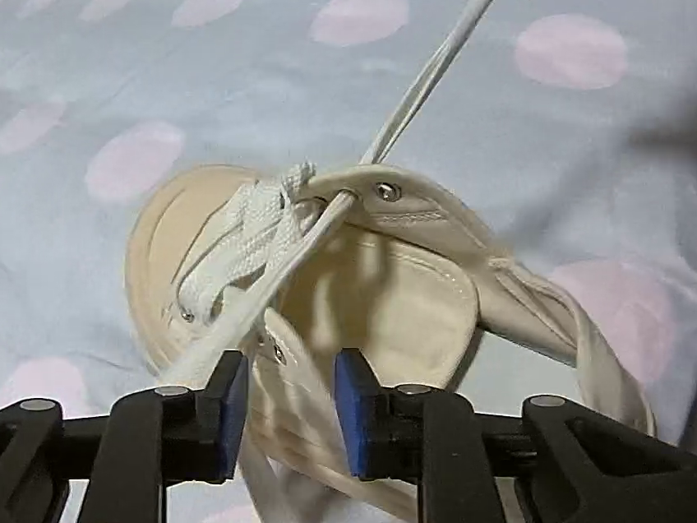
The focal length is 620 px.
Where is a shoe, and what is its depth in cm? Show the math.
Location: (403, 284)
Edges: (288, 466), (476, 216)
Apparent size = sqrt((476 - 288)^2 + (466 - 216)^2) = 313 px
True size: about 10.8 cm
Distance = focal length * true size / apparent size = 620 * 10.8 / 313 = 21.4 cm
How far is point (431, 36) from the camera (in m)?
0.382
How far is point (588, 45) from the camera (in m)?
0.335
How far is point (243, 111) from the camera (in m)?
0.395
